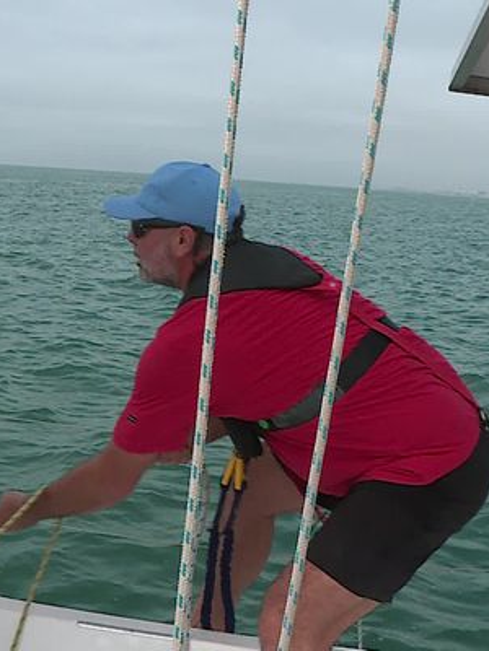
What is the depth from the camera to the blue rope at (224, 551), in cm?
273.6
